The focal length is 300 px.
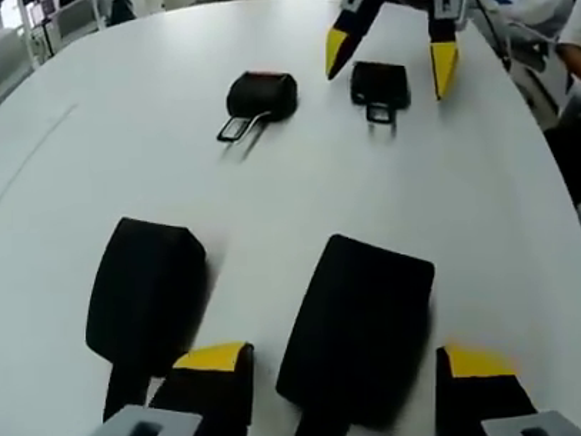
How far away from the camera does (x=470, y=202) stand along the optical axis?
17.5 cm

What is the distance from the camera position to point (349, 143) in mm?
217

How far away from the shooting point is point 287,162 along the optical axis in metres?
0.210

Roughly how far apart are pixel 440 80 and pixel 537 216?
0.131 meters

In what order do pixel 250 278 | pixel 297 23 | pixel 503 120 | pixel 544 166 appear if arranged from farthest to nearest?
pixel 297 23 > pixel 503 120 > pixel 544 166 > pixel 250 278

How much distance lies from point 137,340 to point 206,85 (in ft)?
0.875

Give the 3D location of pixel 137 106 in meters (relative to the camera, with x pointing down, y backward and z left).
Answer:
(-0.118, -0.289, 0.174)

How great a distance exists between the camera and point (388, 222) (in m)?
0.173

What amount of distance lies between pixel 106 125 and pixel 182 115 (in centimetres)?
10.0

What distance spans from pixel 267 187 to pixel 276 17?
406 mm

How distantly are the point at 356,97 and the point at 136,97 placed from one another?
25.1 cm

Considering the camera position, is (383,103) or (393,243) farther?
(383,103)

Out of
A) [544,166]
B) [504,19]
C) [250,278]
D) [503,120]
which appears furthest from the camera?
[504,19]

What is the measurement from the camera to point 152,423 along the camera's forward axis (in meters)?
0.059

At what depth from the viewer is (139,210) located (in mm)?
196

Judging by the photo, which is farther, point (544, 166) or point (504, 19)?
point (504, 19)

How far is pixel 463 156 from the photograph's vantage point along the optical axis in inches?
7.92

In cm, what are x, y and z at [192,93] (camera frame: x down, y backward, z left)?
(-12.7, -28.8, 10.8)

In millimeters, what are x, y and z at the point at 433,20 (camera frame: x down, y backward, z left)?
(-165, -191, -112)

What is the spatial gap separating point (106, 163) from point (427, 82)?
1.079 feet

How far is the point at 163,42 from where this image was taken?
16.85 inches

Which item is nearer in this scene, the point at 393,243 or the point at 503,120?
the point at 393,243

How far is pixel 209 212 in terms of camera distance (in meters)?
0.189
